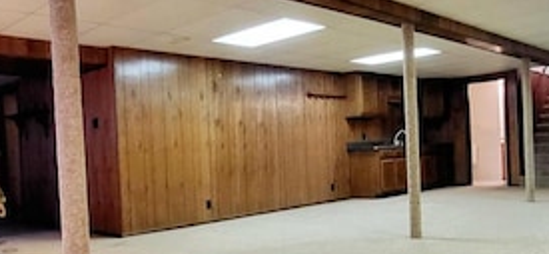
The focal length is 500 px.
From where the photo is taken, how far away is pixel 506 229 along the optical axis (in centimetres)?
504

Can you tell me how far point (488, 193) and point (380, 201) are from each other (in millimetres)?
2013

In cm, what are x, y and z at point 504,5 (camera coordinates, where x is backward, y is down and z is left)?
(-479, -122, -232)

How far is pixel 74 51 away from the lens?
9.40ft

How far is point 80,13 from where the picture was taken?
4.80m

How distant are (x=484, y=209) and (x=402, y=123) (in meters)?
3.96

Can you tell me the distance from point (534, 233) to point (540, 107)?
7203 mm

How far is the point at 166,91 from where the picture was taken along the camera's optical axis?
22.3 feet

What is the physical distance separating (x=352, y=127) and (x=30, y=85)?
534 centimetres

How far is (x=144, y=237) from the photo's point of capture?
241 inches

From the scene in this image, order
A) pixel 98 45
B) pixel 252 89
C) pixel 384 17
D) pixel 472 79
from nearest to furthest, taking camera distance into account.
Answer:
pixel 384 17, pixel 98 45, pixel 252 89, pixel 472 79

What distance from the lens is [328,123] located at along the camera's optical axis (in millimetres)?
8836

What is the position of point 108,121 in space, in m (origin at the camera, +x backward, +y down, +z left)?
(-6.46, -0.07, 1.98)

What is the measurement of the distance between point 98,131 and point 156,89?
2.88 ft

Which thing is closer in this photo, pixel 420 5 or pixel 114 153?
pixel 420 5

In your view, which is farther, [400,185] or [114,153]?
[400,185]

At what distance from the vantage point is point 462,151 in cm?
1040

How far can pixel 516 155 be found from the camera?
9600 mm

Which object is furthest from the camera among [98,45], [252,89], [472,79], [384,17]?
[472,79]

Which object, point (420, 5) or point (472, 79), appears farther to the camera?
point (472, 79)

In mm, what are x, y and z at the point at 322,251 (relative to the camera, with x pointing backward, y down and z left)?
(-4586, 1141, -465)

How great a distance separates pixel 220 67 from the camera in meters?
7.40

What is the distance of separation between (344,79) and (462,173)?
3.53m
